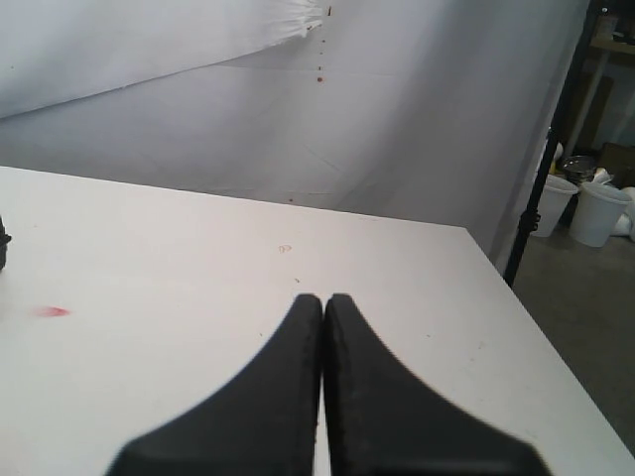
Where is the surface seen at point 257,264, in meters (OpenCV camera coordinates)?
(-0.066, 0.051, 0.549)

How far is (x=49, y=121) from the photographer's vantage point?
900 millimetres

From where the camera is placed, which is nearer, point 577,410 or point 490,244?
point 577,410

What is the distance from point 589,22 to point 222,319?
32.78 inches

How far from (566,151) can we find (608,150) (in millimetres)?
261

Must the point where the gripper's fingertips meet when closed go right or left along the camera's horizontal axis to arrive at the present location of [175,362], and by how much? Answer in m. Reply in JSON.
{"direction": "left", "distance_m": 0.115}

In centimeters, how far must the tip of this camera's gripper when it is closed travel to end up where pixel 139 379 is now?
29.9

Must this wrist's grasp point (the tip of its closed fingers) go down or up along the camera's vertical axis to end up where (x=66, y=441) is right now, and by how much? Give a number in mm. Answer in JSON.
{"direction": "down", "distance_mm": 109}

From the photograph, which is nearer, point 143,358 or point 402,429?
point 402,429

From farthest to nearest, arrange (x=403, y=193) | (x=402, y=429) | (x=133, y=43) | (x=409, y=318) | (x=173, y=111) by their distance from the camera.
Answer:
(x=403, y=193) → (x=173, y=111) → (x=133, y=43) → (x=409, y=318) → (x=402, y=429)

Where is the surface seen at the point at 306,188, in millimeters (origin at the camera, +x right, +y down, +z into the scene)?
(-22, -62, 1010)

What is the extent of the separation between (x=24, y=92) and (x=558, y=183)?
2290mm

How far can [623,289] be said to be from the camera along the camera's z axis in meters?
2.108

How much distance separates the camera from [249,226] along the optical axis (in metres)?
0.628

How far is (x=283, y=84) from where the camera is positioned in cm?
91.3

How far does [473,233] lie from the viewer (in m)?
1.101

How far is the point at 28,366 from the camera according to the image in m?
0.365

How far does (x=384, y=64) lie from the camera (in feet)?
2.997

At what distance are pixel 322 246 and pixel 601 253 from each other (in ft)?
7.472

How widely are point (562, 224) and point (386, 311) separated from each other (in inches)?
97.72

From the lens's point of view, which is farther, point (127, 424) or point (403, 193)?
point (403, 193)

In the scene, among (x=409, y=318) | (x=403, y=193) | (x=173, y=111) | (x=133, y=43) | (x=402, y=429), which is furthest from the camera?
(x=403, y=193)

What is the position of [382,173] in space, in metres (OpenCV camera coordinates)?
(0.136, -0.094, 1.008)

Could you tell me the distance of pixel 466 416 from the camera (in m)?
0.067

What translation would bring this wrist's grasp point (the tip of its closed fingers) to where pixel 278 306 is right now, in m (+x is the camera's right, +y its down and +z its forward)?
(-0.039, 0.054, 0.364)

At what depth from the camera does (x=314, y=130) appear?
0.956 metres

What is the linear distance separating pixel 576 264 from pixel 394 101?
172.0 cm
